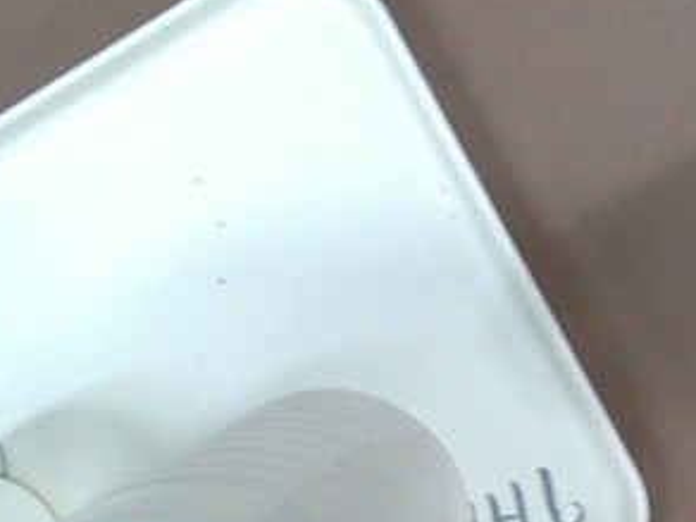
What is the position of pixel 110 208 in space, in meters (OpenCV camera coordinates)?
(-0.074, -0.017, 0.312)

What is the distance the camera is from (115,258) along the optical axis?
31.4cm

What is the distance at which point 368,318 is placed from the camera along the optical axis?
0.970 feet

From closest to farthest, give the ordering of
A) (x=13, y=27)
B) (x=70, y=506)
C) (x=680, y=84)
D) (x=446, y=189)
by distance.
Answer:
(x=680, y=84)
(x=446, y=189)
(x=13, y=27)
(x=70, y=506)

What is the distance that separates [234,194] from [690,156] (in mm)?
141

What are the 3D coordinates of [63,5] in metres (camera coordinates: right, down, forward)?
(-0.086, -0.079, 0.307)

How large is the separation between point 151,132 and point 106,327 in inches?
2.61

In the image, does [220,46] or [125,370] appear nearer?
[220,46]

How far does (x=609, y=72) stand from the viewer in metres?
0.267

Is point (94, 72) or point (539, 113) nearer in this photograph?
point (539, 113)

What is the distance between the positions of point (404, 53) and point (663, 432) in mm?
142

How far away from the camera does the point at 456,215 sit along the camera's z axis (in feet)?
0.928

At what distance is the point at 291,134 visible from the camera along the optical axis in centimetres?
29.2

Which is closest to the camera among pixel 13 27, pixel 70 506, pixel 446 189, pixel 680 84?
pixel 680 84

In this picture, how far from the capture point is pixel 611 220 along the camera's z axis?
10.78 inches

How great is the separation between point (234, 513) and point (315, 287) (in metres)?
0.182

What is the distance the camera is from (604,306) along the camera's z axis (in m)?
0.279

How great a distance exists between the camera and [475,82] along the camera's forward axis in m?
0.278

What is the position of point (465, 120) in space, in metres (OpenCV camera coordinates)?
(0.036, -0.043, 0.281)

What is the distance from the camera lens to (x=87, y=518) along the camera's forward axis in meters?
0.123

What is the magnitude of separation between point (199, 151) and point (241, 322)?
0.183ft

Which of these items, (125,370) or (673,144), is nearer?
(673,144)

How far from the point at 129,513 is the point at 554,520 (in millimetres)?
202
